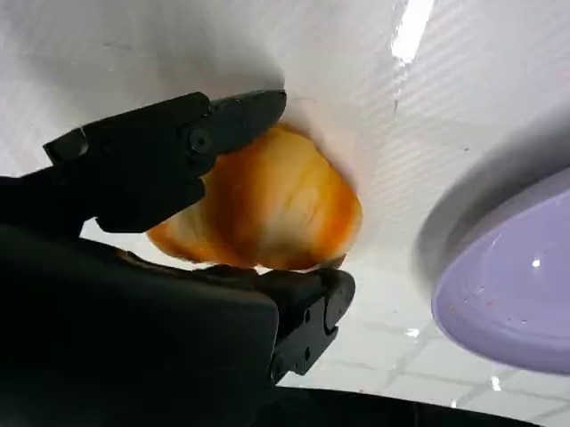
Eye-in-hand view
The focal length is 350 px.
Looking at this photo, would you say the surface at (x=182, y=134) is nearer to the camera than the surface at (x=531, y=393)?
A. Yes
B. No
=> A
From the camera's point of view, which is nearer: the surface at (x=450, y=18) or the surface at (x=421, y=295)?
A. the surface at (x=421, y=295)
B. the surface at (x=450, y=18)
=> B
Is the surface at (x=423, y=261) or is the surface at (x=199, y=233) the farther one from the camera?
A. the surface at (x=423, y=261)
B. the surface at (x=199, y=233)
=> A
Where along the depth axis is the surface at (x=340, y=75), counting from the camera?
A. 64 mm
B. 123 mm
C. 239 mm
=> B
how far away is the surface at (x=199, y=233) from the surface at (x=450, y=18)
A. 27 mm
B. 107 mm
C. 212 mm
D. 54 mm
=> B
